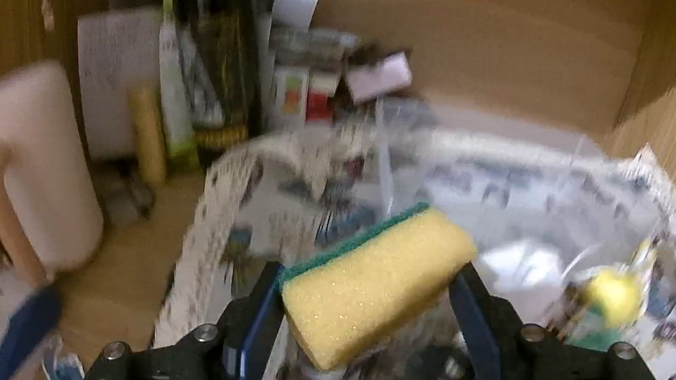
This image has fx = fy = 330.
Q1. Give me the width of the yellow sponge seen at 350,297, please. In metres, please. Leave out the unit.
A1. 0.032

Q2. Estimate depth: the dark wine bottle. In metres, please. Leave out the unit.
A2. 0.221

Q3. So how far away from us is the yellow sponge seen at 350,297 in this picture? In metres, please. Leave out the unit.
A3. 0.095

